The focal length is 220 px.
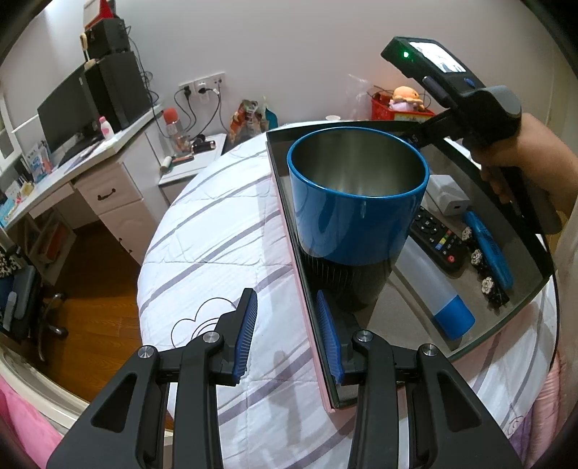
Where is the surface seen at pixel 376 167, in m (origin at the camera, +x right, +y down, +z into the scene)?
(0.053, -0.039, 0.114)

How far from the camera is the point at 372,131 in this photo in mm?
105

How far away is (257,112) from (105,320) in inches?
54.69

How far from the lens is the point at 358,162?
0.388ft

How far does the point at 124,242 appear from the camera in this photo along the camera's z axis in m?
0.89

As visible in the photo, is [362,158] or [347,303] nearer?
[362,158]

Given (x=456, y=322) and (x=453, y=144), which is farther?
(x=453, y=144)

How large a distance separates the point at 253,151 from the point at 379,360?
337 mm

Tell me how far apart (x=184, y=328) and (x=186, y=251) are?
8.3 centimetres

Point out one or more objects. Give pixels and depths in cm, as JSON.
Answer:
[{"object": "blue cup", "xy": [356, 201], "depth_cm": 7.5}]

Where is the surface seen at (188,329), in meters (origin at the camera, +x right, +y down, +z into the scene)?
(-0.077, 0.075, 0.159)

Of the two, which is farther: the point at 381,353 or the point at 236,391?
the point at 236,391

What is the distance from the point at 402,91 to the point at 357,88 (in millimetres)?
249

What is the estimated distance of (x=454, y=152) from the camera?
0.678 ft

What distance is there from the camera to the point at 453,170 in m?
0.22

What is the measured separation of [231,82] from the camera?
894 millimetres

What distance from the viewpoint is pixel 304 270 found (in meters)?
0.14

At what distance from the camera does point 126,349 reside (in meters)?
0.79
